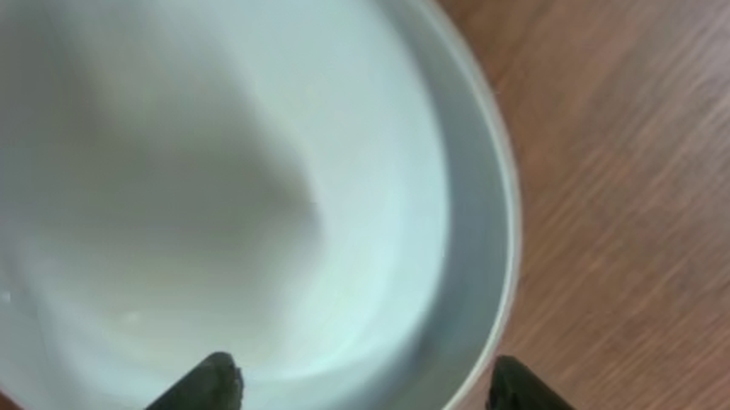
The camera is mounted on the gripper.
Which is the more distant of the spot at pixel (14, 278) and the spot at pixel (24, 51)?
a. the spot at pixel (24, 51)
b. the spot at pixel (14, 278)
b
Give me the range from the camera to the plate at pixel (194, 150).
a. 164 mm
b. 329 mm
a
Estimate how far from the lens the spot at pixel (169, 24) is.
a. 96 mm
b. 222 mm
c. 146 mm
c
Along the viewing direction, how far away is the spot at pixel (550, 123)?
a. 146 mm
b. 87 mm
a
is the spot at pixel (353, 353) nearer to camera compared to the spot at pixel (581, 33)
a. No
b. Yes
a
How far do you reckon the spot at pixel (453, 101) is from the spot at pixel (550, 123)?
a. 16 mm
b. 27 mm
b
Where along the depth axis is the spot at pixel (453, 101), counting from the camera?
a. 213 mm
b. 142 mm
b
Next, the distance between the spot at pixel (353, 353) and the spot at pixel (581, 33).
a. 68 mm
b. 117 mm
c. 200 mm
b
